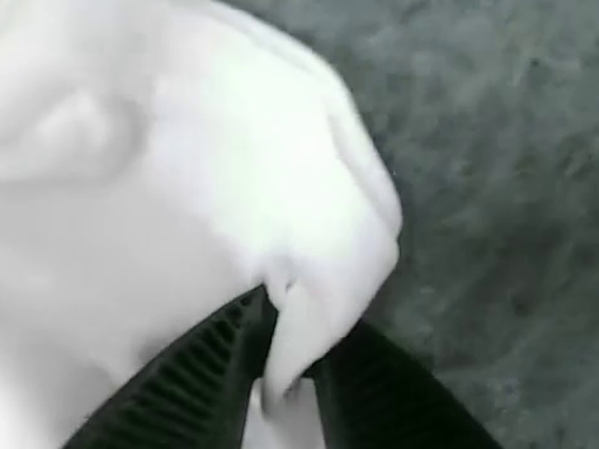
Q: Pick the farther one: point x=559, y=127 or point x=27, y=407. Reply in plain English.
A: Of point x=559, y=127 and point x=27, y=407, the more remote from the camera is point x=27, y=407.
Q: If you stretched a string from point x=281, y=259 straight to point x=559, y=127, how long would it be? Reply in plain English.
A: The distance separating point x=281, y=259 and point x=559, y=127 is roughly 6.3 centimetres.
Q: Range to point x=344, y=338? Reply in plain English.
A: The range from the camera to point x=344, y=338 is 12.0 centimetres.
Q: need distance point x=344, y=338 to point x=243, y=203
Reply in plain English.
A: The segment joining point x=344, y=338 and point x=243, y=203 has a length of 3.6 centimetres.
